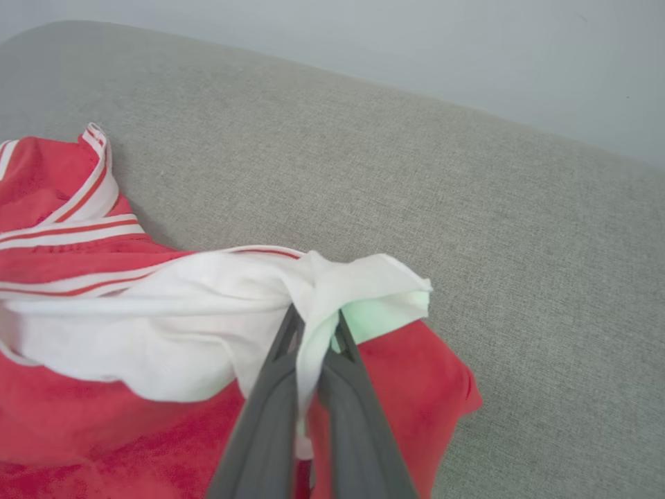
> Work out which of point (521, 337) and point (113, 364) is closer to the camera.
Point (113, 364) is nearer the lens.
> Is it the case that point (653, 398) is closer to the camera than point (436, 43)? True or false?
true
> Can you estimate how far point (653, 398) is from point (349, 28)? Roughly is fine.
About 497 mm.
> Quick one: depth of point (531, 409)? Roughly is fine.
The depth is 185 mm.
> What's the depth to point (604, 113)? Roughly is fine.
430 mm.
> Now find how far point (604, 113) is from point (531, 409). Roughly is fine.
They're about 418 mm apart.
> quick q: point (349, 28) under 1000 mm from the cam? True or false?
true
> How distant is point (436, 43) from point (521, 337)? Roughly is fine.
Estimated: 394 mm.
